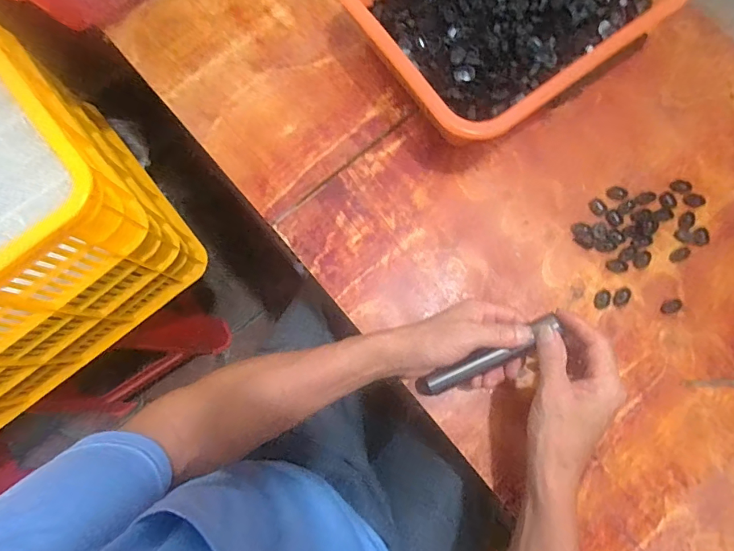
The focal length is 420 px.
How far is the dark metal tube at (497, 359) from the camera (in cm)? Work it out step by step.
Edges: (418, 393), (560, 323)
Actual span: about 15.5 cm
Span in pixels = sqrt((560 - 418)^2 + (393 - 323)^2) = 158 px
Distance from the camera = focal length * actual span / span in pixels = 420 * 15.5 / 158 = 41.2 cm
